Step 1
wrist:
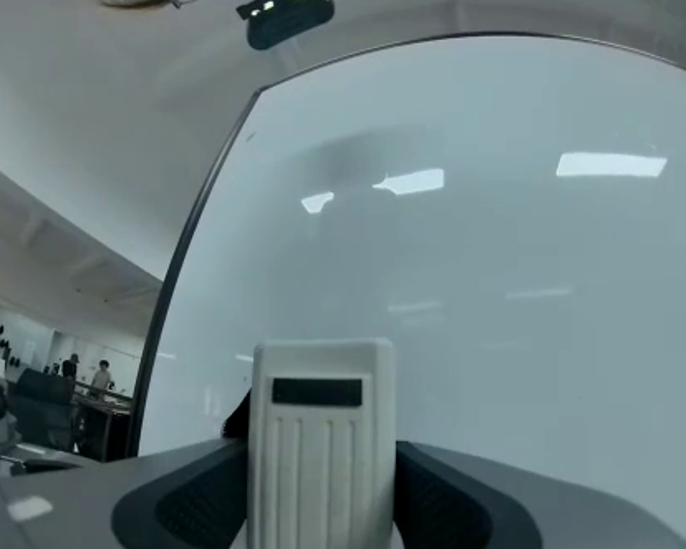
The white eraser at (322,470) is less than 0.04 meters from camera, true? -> no
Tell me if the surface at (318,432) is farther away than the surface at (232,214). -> no
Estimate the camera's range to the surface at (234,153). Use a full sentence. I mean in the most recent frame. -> Along the camera's viewing axis, the surface at (234,153) is 0.347 meters out.
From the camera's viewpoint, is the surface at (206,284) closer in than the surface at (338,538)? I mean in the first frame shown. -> no
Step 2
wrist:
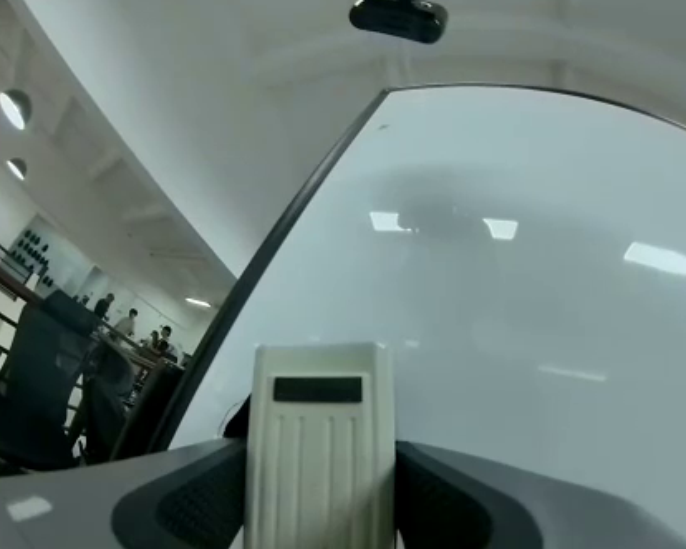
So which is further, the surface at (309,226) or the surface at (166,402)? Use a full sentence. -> Between the surface at (166,402) and the surface at (309,226), the one that lies farther from the camera is the surface at (309,226).
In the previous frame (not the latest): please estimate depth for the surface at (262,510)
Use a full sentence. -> The depth of the surface at (262,510) is 0.055 meters.
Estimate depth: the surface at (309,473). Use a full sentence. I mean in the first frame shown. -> The surface at (309,473) sits 0.058 meters from the camera.
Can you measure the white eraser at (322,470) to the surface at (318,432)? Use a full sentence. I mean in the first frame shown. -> The white eraser at (322,470) and the surface at (318,432) sit about 0.012 meters from each other.
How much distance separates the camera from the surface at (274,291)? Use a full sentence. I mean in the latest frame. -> The surface at (274,291) sits 0.206 meters from the camera.
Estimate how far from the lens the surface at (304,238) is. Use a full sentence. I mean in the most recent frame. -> The range from the camera to the surface at (304,238) is 0.239 meters.
